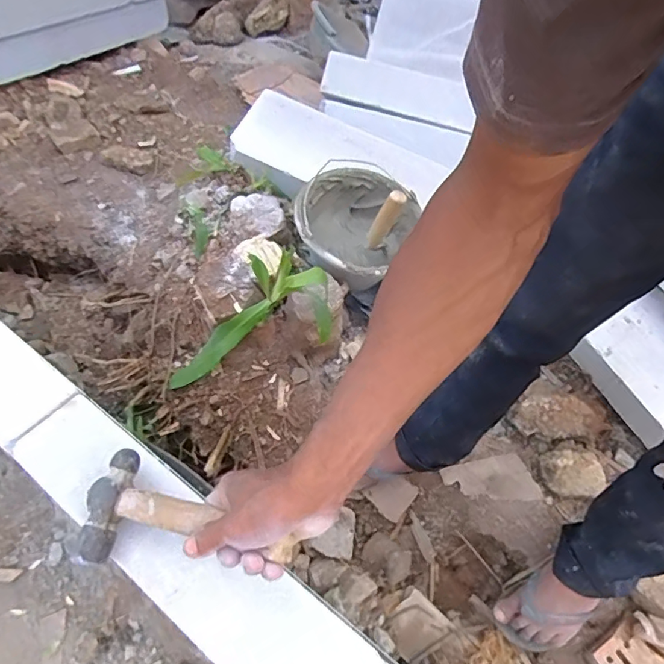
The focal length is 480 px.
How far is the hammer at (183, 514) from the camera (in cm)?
45.2
